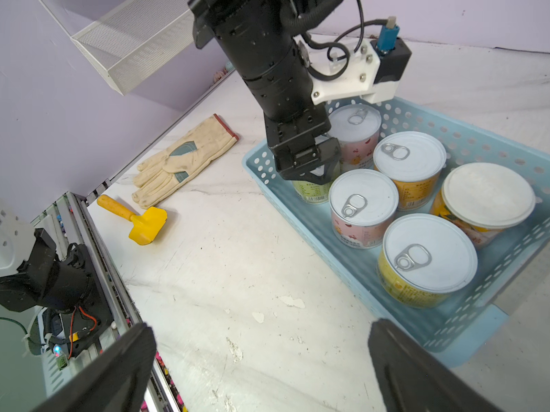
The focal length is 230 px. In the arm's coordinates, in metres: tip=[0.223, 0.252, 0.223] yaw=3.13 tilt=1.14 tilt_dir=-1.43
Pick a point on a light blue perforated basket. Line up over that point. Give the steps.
Light blue perforated basket: at (511, 263)
Spot straight below the gripper: (317, 369)
Gap right in the image ≈ 0.188 m
Gap up in the image ≈ 0.069 m
Image right, in the arm's axes = (cos(yaw), sin(yaw)) = (cos(3.13), sin(3.13)) = (-1.000, 0.012)
Image up, in the arm's axes = (-sin(yaw), cos(yaw)) = (-0.012, -1.000)
Move = gap right × image right + gap up × image up = 0.188 × (-1.000, 0.012) + 0.069 × (-0.012, -1.000) = (-0.189, -0.067) m
Goal = tip + move = (0.223, 0.252) + (-0.189, -0.067) = (0.034, 0.185) m
Length of the move = √((-0.189)² + (-0.067)²) = 0.201 m
Lined up already (within 0.02 m)? 0.201 ≥ 0.02, so no
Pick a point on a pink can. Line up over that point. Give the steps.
Pink can: at (356, 121)
Spot straight below the gripper: (317, 369)
Gap right in the image ≈ 0.102 m
Gap up in the image ≈ 0.272 m
Image right, in the arm's axes = (cos(yaw), sin(yaw)) = (cos(3.13), sin(3.13)) = (-1.000, 0.012)
Image up, in the arm's axes = (-sin(yaw), cos(yaw)) = (-0.012, -1.000)
Move = gap right × image right + gap up × image up = 0.102 × (-1.000, 0.012) + 0.272 × (-0.012, -1.000) = (-0.105, -0.271) m
Goal = tip + move = (0.223, 0.252) + (-0.105, -0.271) = (0.118, -0.019) m
Length of the move = √((-0.105)² + (-0.271)²) = 0.291 m
Lined up already (within 0.02 m)? 0.291 ≥ 0.02, so no
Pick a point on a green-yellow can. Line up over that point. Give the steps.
Green-yellow can: at (311, 193)
Spot straight below the gripper: (317, 369)
Gap right in the image ≈ 0.023 m, after correcting for the viewing angle (in raw pixels, the point is left of the landing spot)
Gap up in the image ≈ 0.195 m
Image right, in the arm's axes = (cos(yaw), sin(yaw)) = (cos(3.13), sin(3.13)) = (-1.000, 0.012)
Image up, in the arm's axes = (-sin(yaw), cos(yaw)) = (-0.012, -1.000)
Move = gap right × image right + gap up × image up = 0.023 × (-1.000, 0.012) + 0.195 × (-0.012, -1.000) = (-0.025, -0.195) m
Goal = tip + move = (0.223, 0.252) + (-0.025, -0.195) = (0.198, 0.057) m
Length of the move = √((-0.025)² + (-0.195)²) = 0.197 m
Lined up already (within 0.02 m)? 0.197 ≥ 0.02, so no
